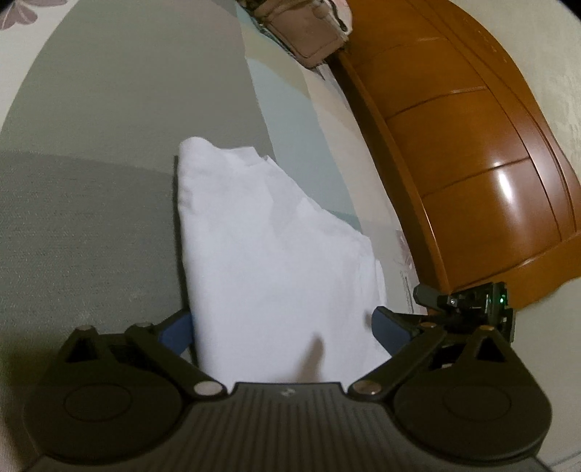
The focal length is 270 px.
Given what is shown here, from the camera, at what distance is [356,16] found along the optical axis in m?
0.756

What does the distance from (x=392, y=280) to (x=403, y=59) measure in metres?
0.742

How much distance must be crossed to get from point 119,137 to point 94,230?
0.060 m

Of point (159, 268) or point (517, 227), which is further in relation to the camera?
point (517, 227)

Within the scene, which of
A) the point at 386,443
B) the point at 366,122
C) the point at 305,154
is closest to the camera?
the point at 386,443

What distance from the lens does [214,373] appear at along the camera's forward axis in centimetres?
11.6

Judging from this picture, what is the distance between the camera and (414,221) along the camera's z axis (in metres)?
0.642

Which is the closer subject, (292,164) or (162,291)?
(162,291)

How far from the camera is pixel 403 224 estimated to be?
0.657 metres

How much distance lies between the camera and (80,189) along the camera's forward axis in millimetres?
101

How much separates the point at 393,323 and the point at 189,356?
0.321 feet

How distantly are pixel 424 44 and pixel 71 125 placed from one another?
1009 mm

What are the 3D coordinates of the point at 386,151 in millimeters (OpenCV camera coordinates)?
(274, -257, 685)

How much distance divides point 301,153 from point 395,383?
29.8cm

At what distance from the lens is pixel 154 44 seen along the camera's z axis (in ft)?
0.550

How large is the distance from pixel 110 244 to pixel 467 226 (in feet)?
2.352

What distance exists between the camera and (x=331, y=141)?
435mm

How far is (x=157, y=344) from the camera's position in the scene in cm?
7.7

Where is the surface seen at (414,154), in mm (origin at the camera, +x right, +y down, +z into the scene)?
(346, -247, 657)

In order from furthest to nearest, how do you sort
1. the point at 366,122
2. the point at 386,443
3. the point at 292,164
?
the point at 366,122 > the point at 292,164 > the point at 386,443

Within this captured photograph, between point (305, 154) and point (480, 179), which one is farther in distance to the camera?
point (480, 179)

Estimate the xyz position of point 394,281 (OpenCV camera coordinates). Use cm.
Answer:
(18.4, 6.4, 43.9)

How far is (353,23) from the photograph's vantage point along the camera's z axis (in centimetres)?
76.2
